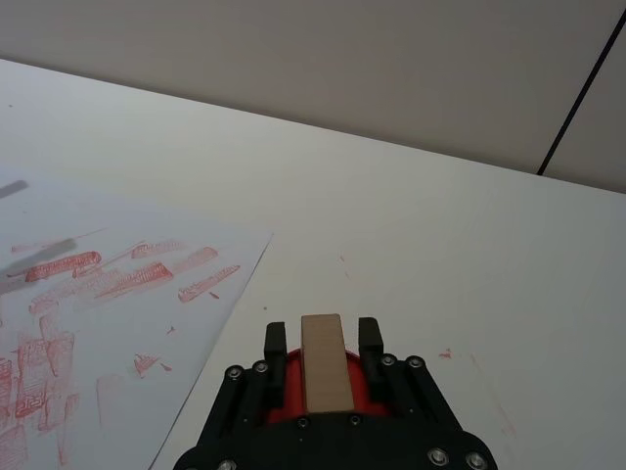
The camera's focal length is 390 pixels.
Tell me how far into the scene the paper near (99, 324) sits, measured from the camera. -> 22.2 cm
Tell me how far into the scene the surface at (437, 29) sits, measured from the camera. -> 33.0 cm
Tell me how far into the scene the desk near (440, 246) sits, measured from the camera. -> 29.1 cm
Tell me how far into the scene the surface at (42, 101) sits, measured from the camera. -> 38.1 cm
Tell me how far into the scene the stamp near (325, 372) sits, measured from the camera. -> 14.2 cm
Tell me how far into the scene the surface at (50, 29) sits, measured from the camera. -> 42.5 cm
